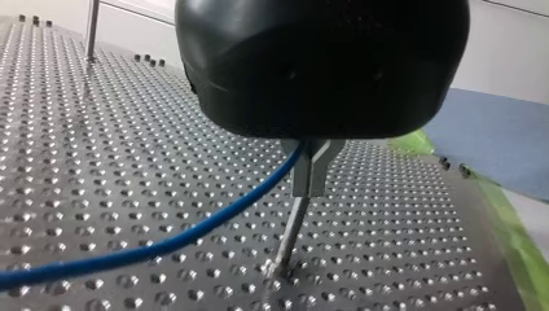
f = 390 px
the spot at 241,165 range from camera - 36 cm
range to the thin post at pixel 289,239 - 22 cm
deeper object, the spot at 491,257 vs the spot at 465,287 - the spot at 491,257
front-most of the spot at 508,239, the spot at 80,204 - the spot at 80,204
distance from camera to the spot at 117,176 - 27 cm
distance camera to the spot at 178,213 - 25 cm
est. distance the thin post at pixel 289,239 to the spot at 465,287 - 14 cm
